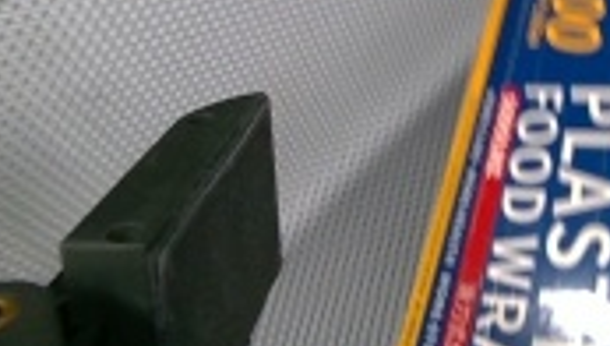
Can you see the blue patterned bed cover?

no

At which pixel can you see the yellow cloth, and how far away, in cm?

no yellow cloth in view

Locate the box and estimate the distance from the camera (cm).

<548, 266>, 16 cm

